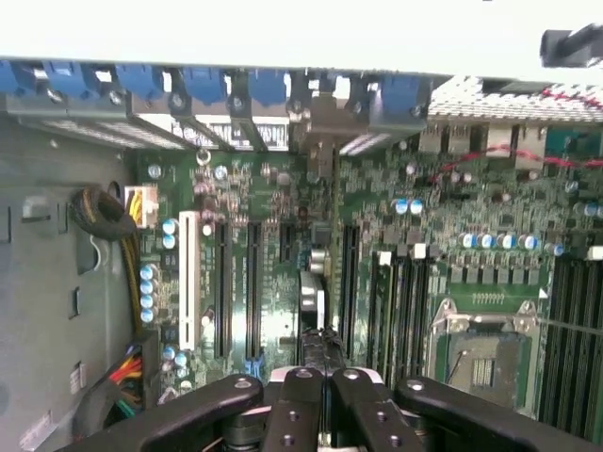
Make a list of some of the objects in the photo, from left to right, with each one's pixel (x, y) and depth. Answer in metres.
1. blue plastic clip: [73, 79]; 0.113 m
2. bundled cable: [95, 211]; 0.175 m
3. blue plastic clip: [144, 81]; 0.113 m
4. silver round metal part: [154, 170]; 0.232 m
5. white expansion slot: [188, 223]; 0.225 m
6. silver round metal part: [203, 156]; 0.232 m
7. blue plastic clip: [207, 86]; 0.113 m
8. black memory slot: [222, 282]; 0.238 m
9. black memory slot: [254, 265]; 0.239 m
10. blue plastic clip: [268, 88]; 0.116 m
11. silver round metal part: [302, 373]; 0.113 m
12. black memory slot: [350, 236]; 0.233 m
13. silver round metal part: [351, 374]; 0.113 m
14. black memory slot: [374, 313]; 0.244 m
15. blue plastic clip: [399, 93]; 0.116 m
16. silver round metal part: [415, 385]; 0.101 m
17. green motherboard: [442, 266]; 0.244 m
18. black memory slot: [582, 391]; 0.255 m

